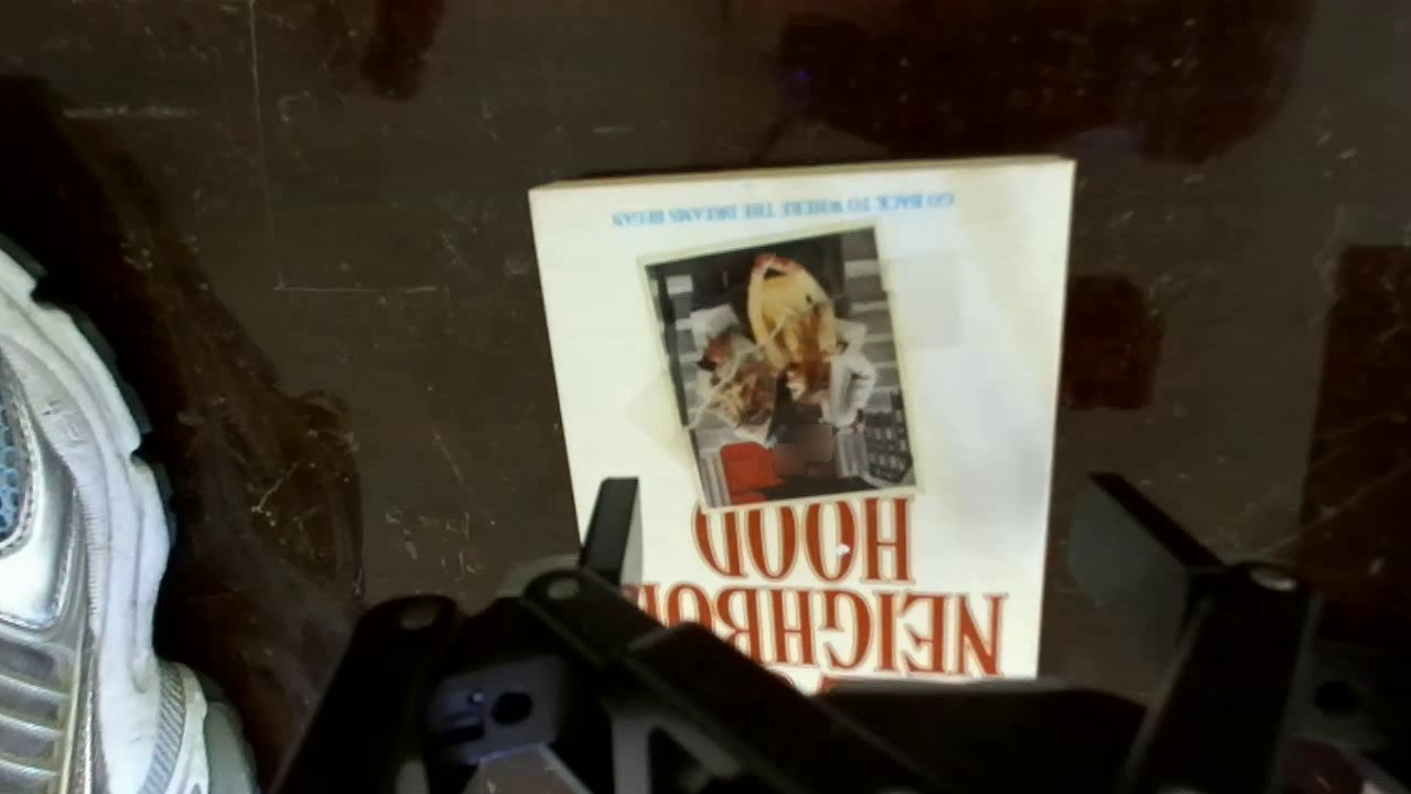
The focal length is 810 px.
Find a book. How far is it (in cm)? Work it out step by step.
Pixel: (806, 312)
Edges: (565, 443), (1054, 414)
Apparent size = sqrt((1054 - 565)**2 + (443 - 414)**2) = 490 px
Physical size ~ 10.8 cm
Distance = focal length * physical size / apparent size = 810 * 10.8 / 490 = 17.9 cm
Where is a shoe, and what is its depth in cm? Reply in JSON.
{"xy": [105, 726], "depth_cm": 22.8}
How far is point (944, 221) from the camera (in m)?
0.158
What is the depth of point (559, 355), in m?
0.183
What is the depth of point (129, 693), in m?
0.234
